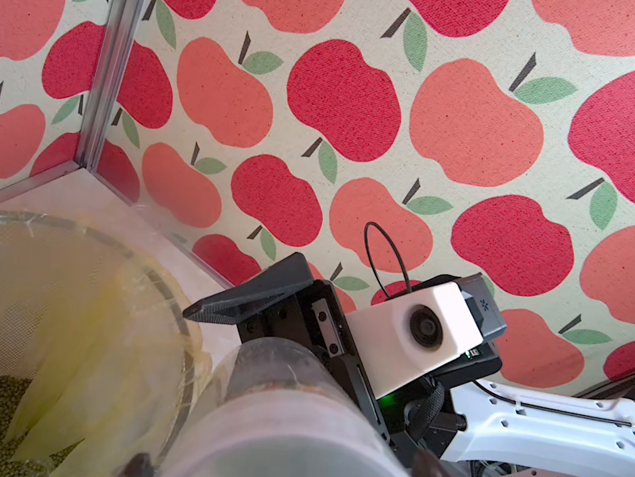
- Compute the depth of the point at (368,90) in camera coordinates. Answer in a sentence.
- It's about 591 mm away.
- how far is it the point at (391,169) to the point at (355,39)
Tell me briefly.
- About 186 mm.
- What's the distance to the point at (422,293) from the camera position? Answer in a sentence.
- It's 187 mm away.
- Depth to the point at (568,44), please. Answer in a sentence.
- Its depth is about 511 mm.
